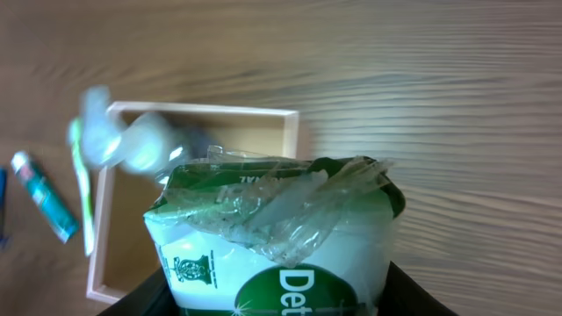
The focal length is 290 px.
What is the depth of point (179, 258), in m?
0.060
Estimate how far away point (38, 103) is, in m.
0.436
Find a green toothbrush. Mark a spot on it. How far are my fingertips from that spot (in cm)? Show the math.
Where the fingertips would meet: pixel (277, 261), depth ≈ 9.5 cm
Green toothbrush: pixel (86, 204), depth ≈ 39.3 cm
Ahead = object depth - fingertip depth = 39.3 - 9.5 = 29.8 cm
Right of the fingertips ≈ -26.7 cm
Down from the fingertips ≈ 3.2 cm
Distance = √(ahead² + right² + down²) = √(29.8² + (-26.7)² + 3.2²) = 40.1 cm
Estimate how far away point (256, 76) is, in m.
0.353
